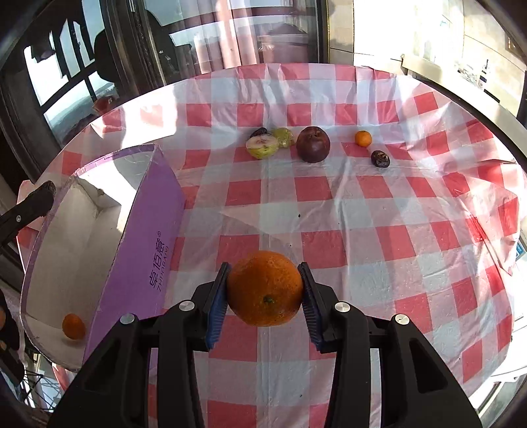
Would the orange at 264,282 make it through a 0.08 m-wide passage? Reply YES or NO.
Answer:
YES
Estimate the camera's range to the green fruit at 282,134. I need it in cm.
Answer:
39 cm
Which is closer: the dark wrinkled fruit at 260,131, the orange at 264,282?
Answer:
the orange
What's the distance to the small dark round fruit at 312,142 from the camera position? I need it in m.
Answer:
0.33 m
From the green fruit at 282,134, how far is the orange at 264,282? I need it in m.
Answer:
0.36 m
